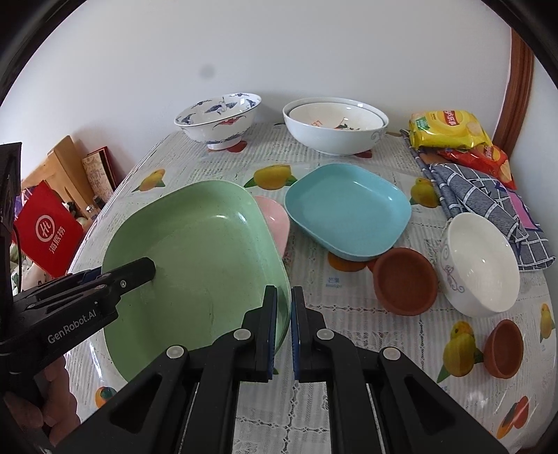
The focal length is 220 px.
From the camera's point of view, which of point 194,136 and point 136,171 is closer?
point 194,136

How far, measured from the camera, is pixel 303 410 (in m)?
0.139

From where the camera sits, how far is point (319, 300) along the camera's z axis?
203 millimetres

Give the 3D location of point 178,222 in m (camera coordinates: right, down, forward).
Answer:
(-0.089, -0.013, 0.167)

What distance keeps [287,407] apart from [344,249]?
170 millimetres

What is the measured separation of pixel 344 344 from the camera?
2.76 inches

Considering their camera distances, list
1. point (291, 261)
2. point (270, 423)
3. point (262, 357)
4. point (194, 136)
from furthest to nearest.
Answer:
1. point (194, 136)
2. point (291, 261)
3. point (270, 423)
4. point (262, 357)

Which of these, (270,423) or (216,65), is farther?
(216,65)

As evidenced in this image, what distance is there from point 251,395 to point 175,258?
0.134 metres

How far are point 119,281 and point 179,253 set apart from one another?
5.7 centimetres

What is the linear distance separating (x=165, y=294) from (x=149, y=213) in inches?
2.71

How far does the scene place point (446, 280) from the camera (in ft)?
0.531

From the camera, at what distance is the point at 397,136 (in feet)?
1.351

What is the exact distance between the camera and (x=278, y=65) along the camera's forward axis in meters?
0.362

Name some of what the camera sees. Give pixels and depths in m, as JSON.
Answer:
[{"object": "blue plate", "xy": [345, 206], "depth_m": 0.268}, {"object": "pink plate", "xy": [275, 218], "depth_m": 0.214}]

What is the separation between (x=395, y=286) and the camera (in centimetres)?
18.6

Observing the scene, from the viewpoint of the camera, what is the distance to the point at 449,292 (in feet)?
0.525

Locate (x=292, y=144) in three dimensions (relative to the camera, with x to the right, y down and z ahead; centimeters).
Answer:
(1.7, -18.1, 38.8)
